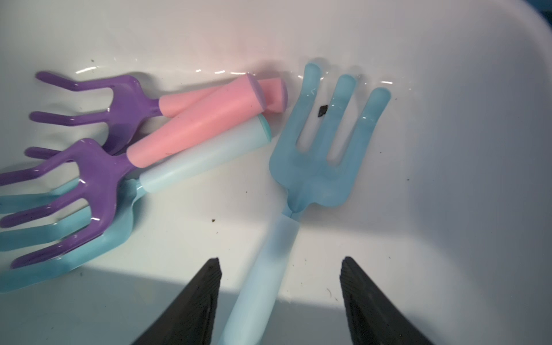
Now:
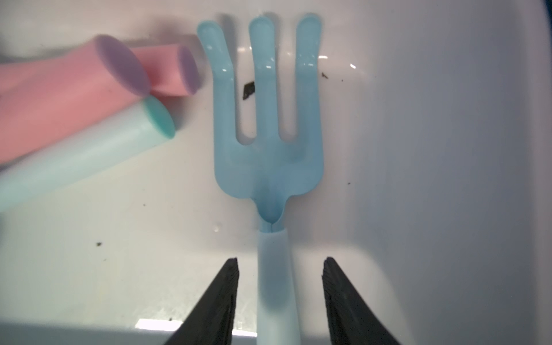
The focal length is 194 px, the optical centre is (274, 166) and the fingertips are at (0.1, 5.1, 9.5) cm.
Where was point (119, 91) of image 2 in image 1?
[256, 107]
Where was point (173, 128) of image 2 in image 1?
[270, 136]
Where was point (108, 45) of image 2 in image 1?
[252, 78]
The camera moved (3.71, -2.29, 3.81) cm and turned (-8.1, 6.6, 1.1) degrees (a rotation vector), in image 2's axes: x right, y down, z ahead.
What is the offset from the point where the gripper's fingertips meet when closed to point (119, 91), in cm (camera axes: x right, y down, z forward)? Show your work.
Same point in image 1: (256, 107)
Lens distortion: small
With the camera's turn undone = (256, 107) rotated by (8.1, -6.6, -1.1) degrees = (230, 75)
Parallax in x = 230 - 119 = 111 px
Pixels from centre = 230 - 274 = -44 px
Depth = (focal length * move right - pixels from centre * move ahead) / parallax = (194 * 3.71 - (-44) * 3.81) / 111 = (719.74 - (-167.64)) / 111 = 887.38 / 111 = 8.0 cm
Right of the camera ~ -6.4 cm
Down from the camera ~ -2.9 cm
Offset = (right, down, depth) - fingertips = (-6.4, -2.9, 8.0) - (0.1, 5.1, 9.5) = (-6.5, -8.0, -1.5) cm
Would closing now pinch that exact spot? no
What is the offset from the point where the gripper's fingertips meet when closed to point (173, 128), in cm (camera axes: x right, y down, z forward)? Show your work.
Same point in image 1: (270, 136)
Lens distortion: small
With the camera's turn undone = (270, 136) rotated by (8.1, -6.6, -1.1) degrees = (246, 107)
Parallax in x = 246 - 173 = 73 px
Pixels from centre = 246 - 274 = -28 px
Depth = (focal length * move right - pixels from centre * move ahead) / parallax = (194 * 3.71 - (-28) * 3.81) / 73 = (719.74 - (-106.68)) / 73 = 826.42 / 73 = 11.3 cm
Right of the camera = (x - centre x) * depth / focal length = (173 - 274) * 11.3 / 194 = -5.9 cm
Down from the camera = (y - centre y) * depth / focal length = (128 - 166) * 11.3 / 194 = -2.2 cm
Offset = (right, down, depth) - fingertips = (-5.9, -2.2, 11.3) - (0.1, 5.1, 9.5) = (-6.0, -7.3, 1.8) cm
Would closing now pinch that exact spot? no
